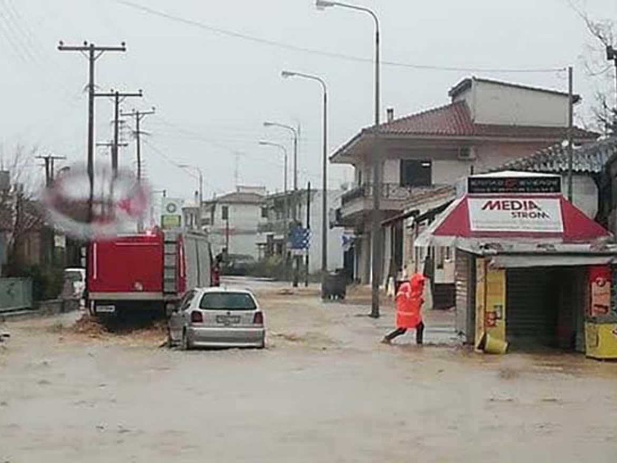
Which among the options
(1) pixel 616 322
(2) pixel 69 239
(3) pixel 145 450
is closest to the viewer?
(3) pixel 145 450

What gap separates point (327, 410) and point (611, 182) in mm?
27175

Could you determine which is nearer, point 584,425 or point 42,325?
point 584,425

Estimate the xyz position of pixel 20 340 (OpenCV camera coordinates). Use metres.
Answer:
(-7.22, 2.74, 34.44)

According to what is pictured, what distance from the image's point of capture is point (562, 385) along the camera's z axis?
72.7 feet

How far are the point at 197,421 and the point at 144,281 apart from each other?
20882 millimetres

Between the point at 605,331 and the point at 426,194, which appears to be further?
the point at 426,194

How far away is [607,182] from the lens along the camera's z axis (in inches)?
1718

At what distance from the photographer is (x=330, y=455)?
541 inches

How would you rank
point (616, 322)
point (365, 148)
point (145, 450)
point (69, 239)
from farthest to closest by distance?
point (365, 148), point (69, 239), point (616, 322), point (145, 450)

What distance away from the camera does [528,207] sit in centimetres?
3278

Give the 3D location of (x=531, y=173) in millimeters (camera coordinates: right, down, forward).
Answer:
(5902, -1539, 36345)

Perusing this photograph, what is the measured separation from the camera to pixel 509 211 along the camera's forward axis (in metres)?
32.5

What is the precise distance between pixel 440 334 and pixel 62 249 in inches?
1306

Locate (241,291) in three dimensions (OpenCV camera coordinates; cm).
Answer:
(-144, 129, 2959)

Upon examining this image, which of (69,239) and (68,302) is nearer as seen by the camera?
(68,302)

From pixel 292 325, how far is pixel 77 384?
1848 centimetres

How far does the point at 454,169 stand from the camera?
73.4 metres

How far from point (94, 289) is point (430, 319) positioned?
40.4 ft

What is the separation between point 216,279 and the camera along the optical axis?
4931 cm

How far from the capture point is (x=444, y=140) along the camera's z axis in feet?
237

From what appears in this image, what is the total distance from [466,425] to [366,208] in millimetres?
57030

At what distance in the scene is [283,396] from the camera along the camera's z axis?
2011 centimetres
